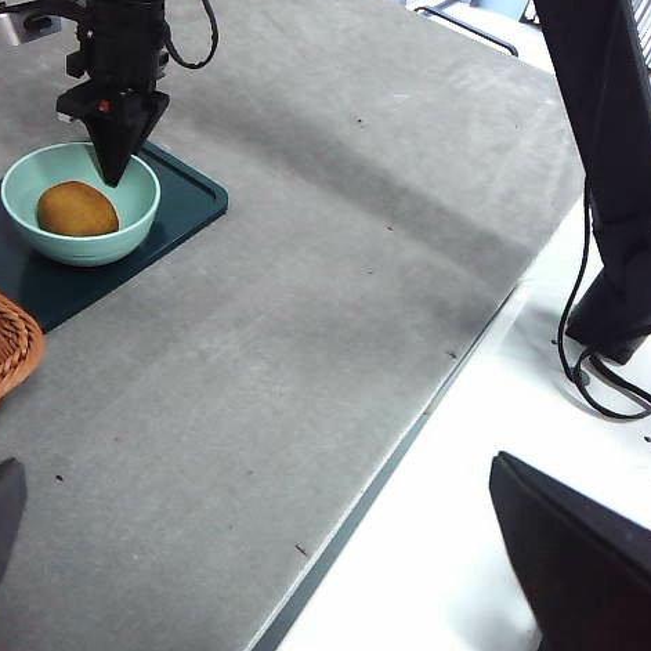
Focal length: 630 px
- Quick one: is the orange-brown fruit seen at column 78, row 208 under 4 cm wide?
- nope
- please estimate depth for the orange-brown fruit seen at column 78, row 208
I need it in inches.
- 19.6 in
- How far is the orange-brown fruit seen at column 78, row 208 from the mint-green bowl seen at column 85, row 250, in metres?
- 0.039 m
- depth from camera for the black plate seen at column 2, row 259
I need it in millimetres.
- 513 mm
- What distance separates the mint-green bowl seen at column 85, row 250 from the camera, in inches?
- 19.1 in
